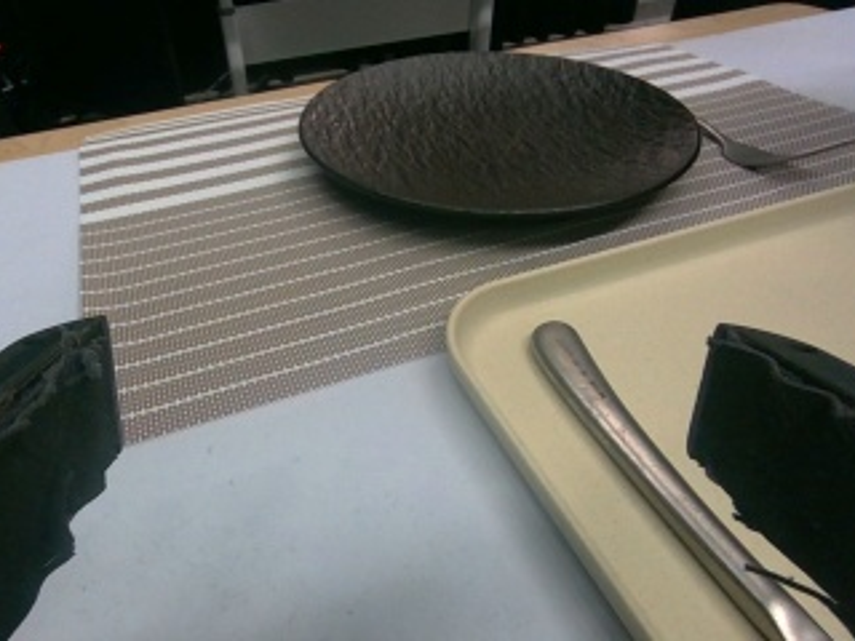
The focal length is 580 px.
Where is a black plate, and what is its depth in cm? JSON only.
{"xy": [490, 134], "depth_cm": 33.2}
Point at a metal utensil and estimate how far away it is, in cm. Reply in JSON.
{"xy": [776, 615], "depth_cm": 13.6}
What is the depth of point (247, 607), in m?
0.149
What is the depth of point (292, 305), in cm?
23.7
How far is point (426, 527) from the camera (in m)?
0.163
